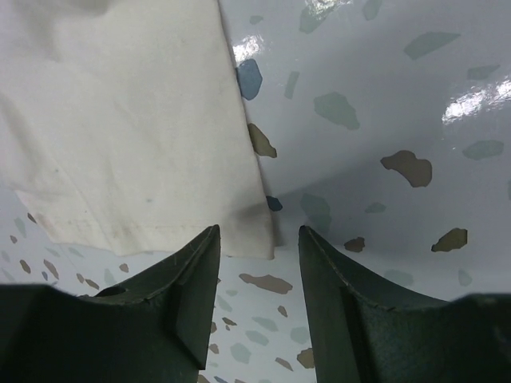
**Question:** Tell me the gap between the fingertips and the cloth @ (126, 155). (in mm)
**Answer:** 86 millimetres.

